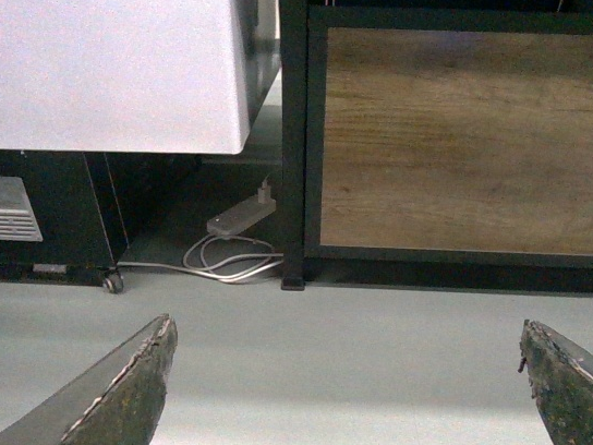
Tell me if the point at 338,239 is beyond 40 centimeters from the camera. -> Yes
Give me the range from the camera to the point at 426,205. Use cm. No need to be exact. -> Around 82 centimeters.
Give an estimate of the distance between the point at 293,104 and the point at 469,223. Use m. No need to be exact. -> Approximately 0.41 meters.
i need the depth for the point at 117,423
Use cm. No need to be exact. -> Its depth is about 7 centimeters.
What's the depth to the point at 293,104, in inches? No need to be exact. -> I'd estimate 28 inches.
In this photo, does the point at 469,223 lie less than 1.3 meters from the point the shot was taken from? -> Yes
